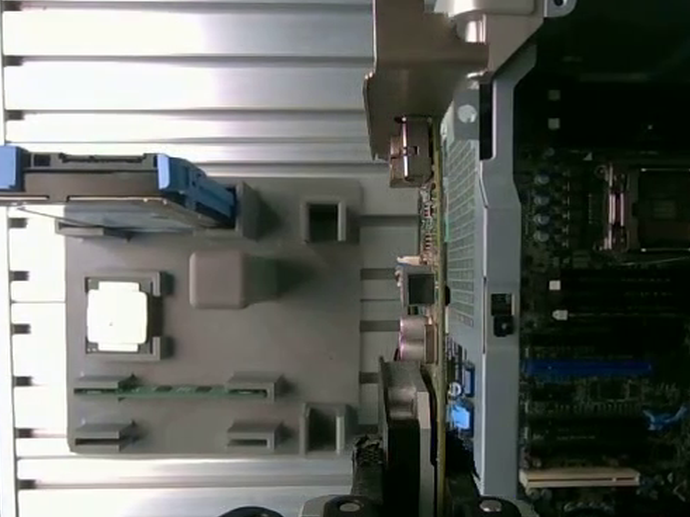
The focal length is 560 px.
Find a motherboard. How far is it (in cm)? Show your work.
Position in the image: (678, 204)
Edges: (675, 86), (675, 502)
Size in pixels = 502 - 86 = 416 px
True size ≈ 31.0 cm
Depth = focal length * true size / size in pixels = 560 * 31.0 / 416 = 41.7 cm
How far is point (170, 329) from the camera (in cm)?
41.4
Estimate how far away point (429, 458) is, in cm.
13.5
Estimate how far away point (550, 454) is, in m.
0.411
